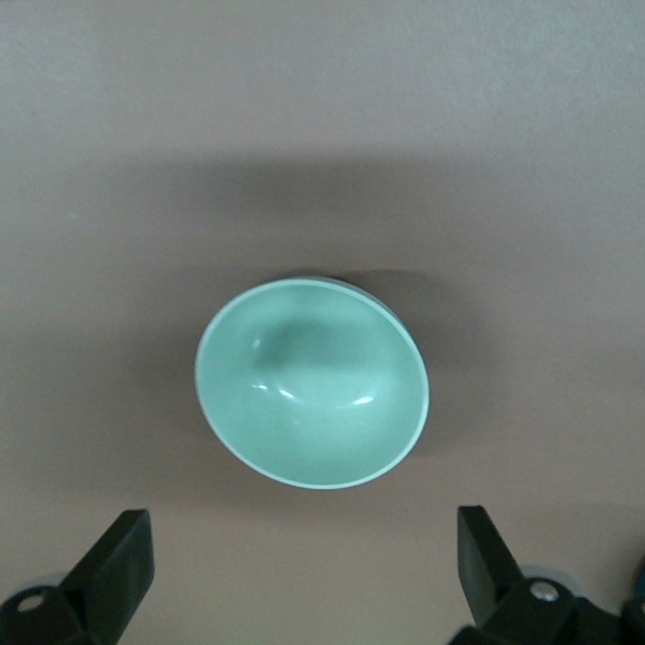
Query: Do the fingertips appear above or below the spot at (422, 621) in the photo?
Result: above
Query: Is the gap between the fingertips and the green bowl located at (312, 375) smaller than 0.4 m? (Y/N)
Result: Y
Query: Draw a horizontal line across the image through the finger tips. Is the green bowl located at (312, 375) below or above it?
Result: above
